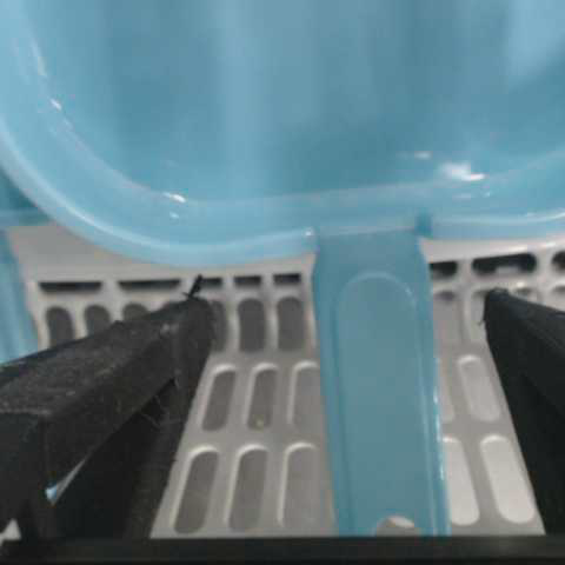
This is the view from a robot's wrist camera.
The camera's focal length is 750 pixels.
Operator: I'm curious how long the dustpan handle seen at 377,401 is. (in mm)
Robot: I'd say 66mm.
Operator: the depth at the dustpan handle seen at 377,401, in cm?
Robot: Looks like 16.3cm.
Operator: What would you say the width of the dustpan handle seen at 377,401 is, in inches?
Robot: Roughly 1.0in.
